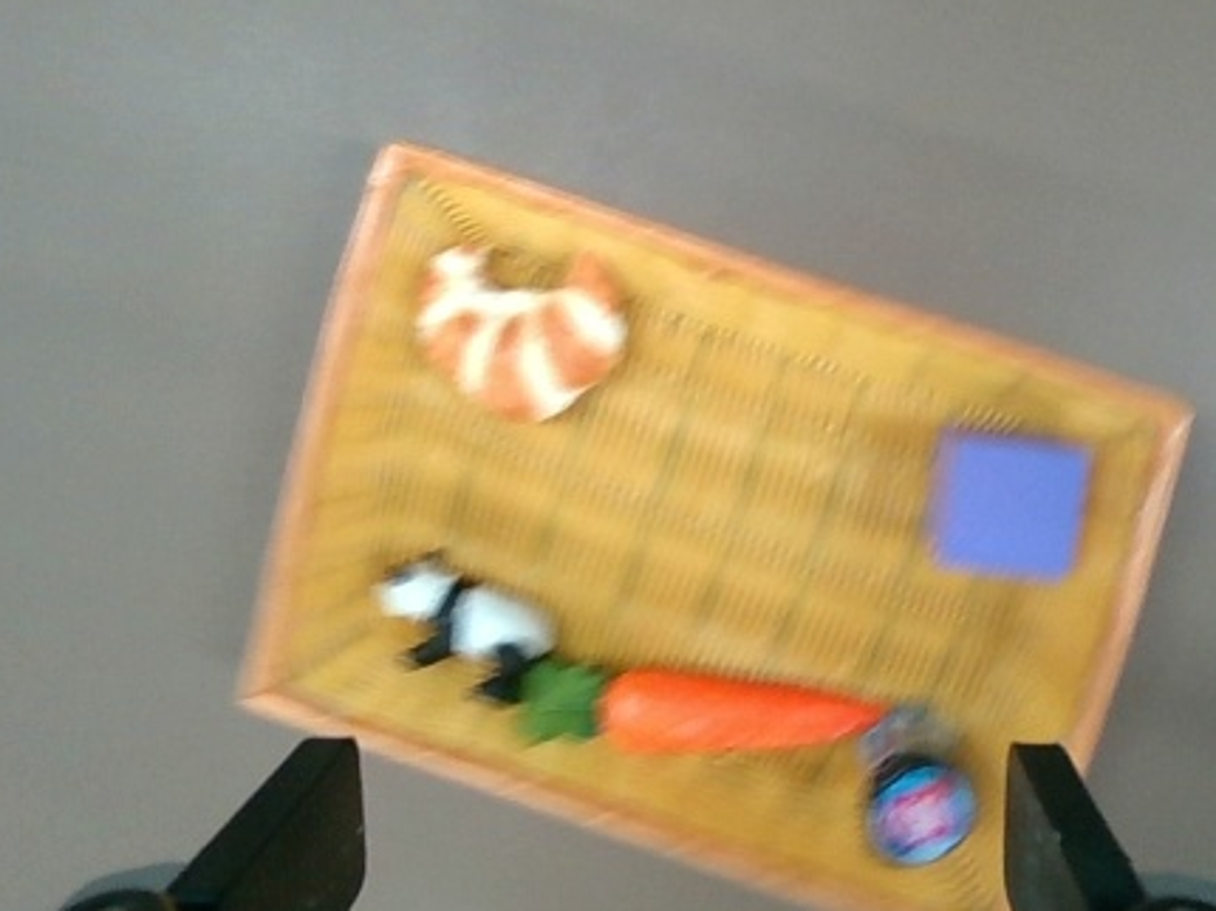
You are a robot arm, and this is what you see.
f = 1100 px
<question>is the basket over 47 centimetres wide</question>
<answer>No</answer>
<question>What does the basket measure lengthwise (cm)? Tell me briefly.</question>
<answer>The object referred to as the basket is roughly 40.4 centimetres long.</answer>
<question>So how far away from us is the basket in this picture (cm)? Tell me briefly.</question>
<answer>From the viewpoint of this photo, the basket is 57.9 centimetres away.</answer>
